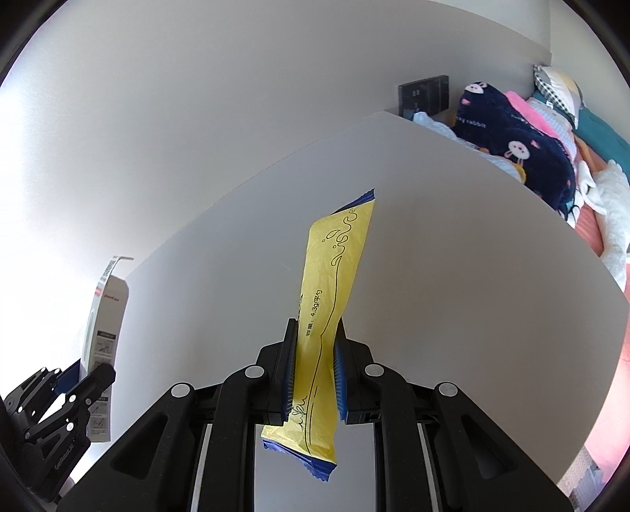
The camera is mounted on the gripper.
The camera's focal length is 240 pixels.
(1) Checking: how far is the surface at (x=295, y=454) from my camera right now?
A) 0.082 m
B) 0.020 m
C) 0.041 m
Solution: A
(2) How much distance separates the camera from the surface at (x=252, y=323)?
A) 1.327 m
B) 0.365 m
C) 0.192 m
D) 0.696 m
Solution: C
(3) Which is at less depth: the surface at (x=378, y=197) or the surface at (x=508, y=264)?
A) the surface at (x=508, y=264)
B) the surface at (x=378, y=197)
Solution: A
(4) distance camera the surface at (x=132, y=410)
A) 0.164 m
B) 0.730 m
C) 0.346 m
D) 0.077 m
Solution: A
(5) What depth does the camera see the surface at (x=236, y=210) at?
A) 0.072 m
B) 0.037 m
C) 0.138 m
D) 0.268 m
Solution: D
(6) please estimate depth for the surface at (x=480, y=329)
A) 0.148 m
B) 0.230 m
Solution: A
